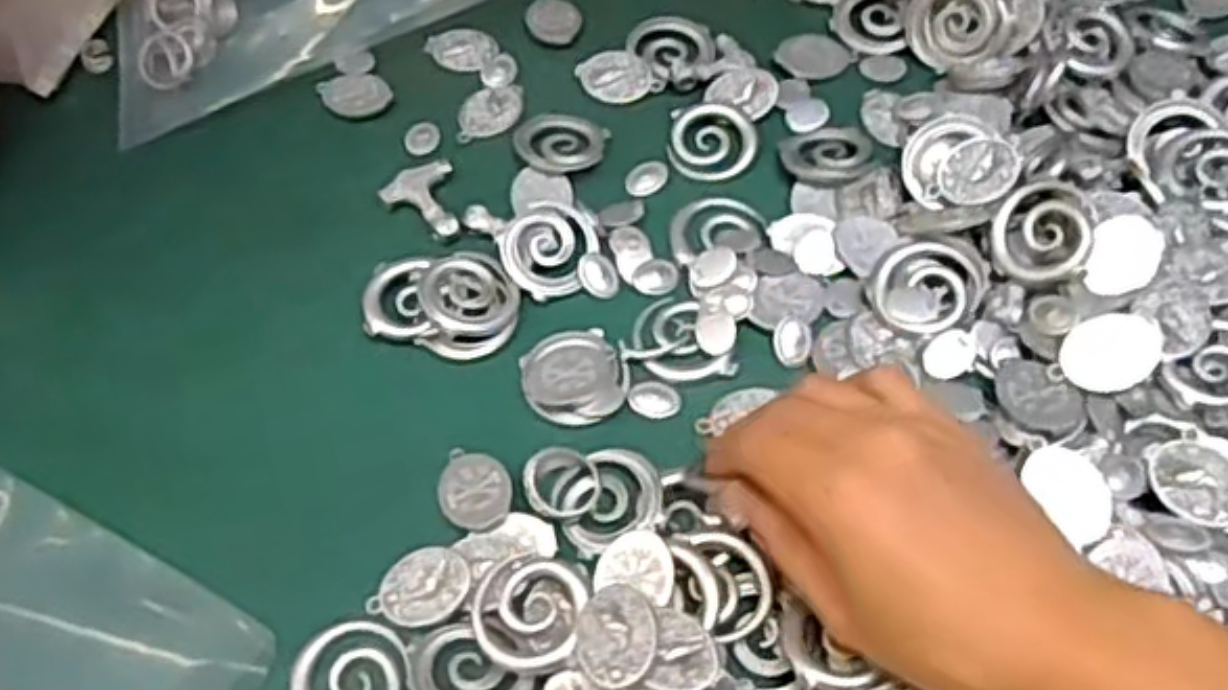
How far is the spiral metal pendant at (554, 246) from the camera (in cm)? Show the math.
Edges: (496, 246), (600, 246)
Physical size ≈ 4.1 cm
Size in pixels = 600 - 496 = 104 px
Focal length ≈ 1190 px
Depth = focal length × physical size / size in pixels = 1190 × 4.1 / 104 = 46.9 cm
